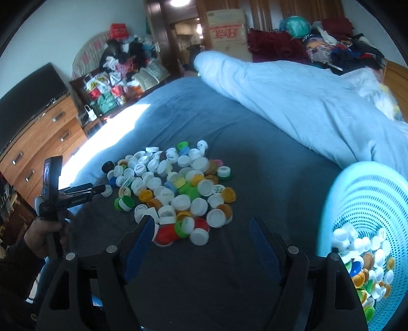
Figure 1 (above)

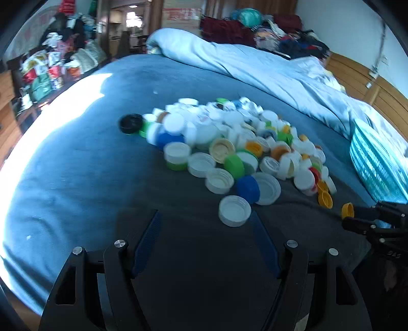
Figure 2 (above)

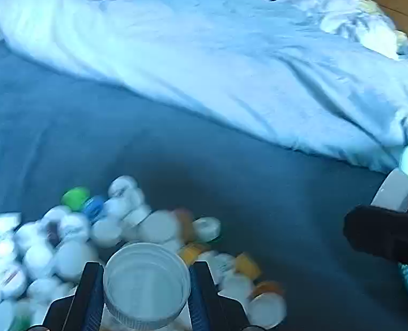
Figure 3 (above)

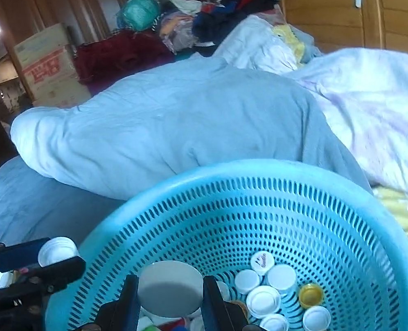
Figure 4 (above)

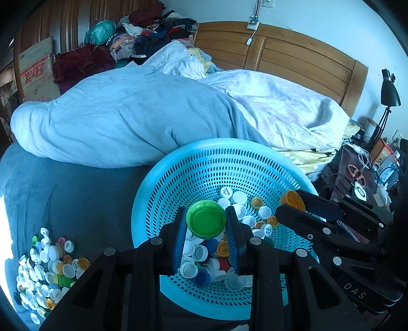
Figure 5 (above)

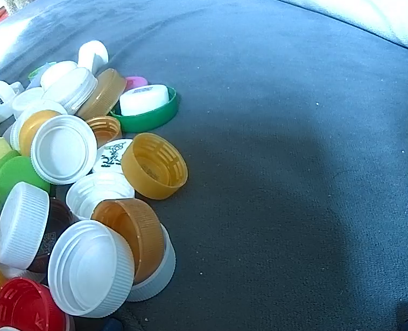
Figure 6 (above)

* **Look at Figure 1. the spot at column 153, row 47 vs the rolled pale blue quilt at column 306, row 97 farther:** the spot at column 153, row 47
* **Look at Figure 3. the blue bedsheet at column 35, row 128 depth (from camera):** 50.7 centimetres
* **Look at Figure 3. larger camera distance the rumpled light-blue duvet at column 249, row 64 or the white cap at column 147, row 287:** the rumpled light-blue duvet
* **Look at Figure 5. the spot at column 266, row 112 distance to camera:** 46.8 centimetres
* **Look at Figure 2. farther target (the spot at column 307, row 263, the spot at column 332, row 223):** the spot at column 332, row 223
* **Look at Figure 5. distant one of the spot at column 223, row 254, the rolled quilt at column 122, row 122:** the rolled quilt at column 122, row 122
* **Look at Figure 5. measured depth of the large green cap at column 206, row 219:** 11.6 centimetres
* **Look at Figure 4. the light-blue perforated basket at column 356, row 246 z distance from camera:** 22.3 centimetres
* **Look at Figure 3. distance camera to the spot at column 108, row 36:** 76.2 centimetres
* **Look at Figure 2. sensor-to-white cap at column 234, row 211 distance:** 14.4 centimetres
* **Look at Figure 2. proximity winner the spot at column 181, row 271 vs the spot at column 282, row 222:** the spot at column 181, row 271
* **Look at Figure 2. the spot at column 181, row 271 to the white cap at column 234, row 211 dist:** 7.4 centimetres
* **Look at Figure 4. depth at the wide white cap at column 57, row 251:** 15.6 centimetres
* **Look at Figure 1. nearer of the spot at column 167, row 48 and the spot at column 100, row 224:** the spot at column 100, row 224
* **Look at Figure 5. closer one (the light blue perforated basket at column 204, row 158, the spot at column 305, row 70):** the light blue perforated basket at column 204, row 158
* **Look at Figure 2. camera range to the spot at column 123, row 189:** 15.5 centimetres
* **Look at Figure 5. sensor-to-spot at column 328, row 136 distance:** 40.0 centimetres
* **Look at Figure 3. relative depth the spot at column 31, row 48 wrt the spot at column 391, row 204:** 64.8 centimetres
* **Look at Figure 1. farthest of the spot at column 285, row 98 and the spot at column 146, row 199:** the spot at column 285, row 98
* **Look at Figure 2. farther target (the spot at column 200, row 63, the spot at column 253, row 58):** the spot at column 253, row 58
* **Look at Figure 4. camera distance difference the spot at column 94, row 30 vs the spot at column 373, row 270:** 158.3 centimetres
